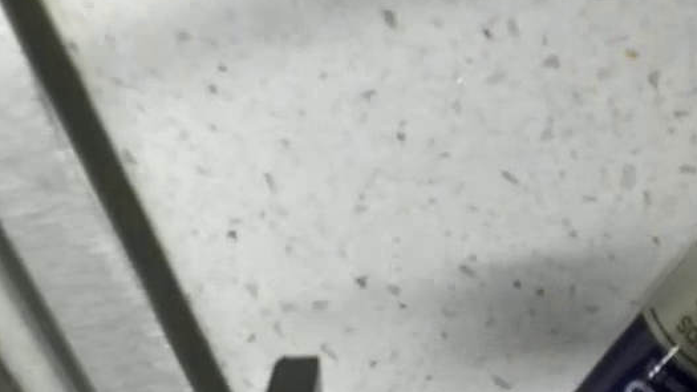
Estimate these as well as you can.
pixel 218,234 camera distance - 0.19 meters
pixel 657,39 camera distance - 0.16 meters
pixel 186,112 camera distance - 0.18 meters
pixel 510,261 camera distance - 0.19 meters
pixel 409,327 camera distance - 0.20 meters
